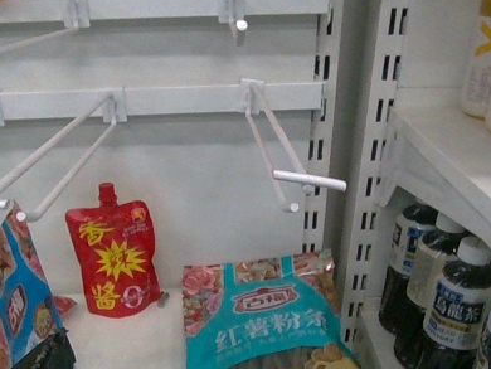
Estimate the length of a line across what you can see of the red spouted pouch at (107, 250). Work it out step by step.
Real span ~ 9.1 cm
Edges: (79, 258), (153, 240)
Span in pixels = sqrt((153 - 79)**2 + (258 - 240)**2) = 76 px
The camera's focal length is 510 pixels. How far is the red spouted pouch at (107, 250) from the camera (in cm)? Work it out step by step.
Depth = focal length * real span / span in pixels = 510 * 9.1 / 76 = 61.1 cm
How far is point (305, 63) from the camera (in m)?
0.560
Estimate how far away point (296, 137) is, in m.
0.604
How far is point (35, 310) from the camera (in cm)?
41.2
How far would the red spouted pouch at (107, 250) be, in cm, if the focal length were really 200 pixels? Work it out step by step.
Depth = focal length * real span / span in pixels = 200 * 9.1 / 76 = 23.9 cm
